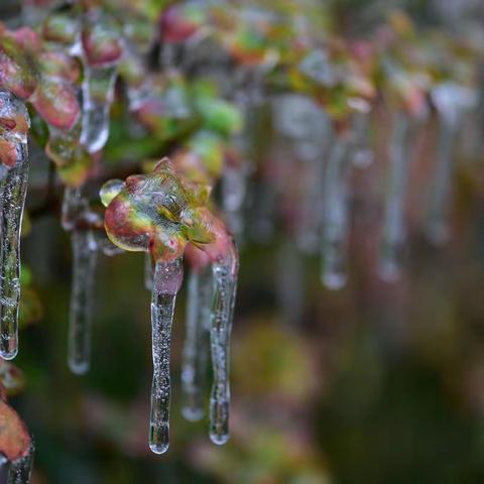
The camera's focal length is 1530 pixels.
At its longest, the ice sheath located at [222, 343] measures roughly 41 millimetres.
